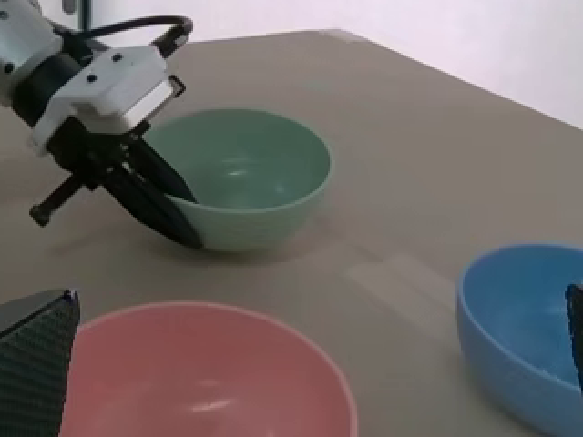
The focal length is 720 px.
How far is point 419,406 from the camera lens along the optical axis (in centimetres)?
36.5

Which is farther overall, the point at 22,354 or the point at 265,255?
the point at 265,255

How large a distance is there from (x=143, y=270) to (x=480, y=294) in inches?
7.79

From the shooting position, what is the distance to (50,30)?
1.362 ft

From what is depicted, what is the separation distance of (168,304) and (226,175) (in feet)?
0.672

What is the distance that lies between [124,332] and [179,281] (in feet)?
0.298

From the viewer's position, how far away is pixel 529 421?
1.159 feet

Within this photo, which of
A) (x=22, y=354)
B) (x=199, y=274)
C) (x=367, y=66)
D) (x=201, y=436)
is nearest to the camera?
(x=22, y=354)

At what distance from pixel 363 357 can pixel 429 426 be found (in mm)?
56

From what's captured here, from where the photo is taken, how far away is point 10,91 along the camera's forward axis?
41.2 cm

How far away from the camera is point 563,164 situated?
696 mm

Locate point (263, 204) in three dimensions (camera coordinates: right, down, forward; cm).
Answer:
(-2.1, -1.0, 52.7)

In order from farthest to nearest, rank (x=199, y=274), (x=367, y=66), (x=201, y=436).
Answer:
(x=367, y=66)
(x=199, y=274)
(x=201, y=436)

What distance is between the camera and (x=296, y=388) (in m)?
0.350

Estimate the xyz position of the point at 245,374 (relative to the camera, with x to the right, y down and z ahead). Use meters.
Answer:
(-0.024, 0.078, 0.358)

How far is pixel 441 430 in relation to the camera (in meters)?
0.353

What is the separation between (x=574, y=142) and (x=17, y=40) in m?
0.590

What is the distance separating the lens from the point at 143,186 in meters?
0.433

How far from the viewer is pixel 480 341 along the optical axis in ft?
1.131

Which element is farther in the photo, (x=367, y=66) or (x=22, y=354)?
(x=367, y=66)

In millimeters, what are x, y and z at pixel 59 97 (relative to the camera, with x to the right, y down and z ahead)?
(-128, -67, 389)
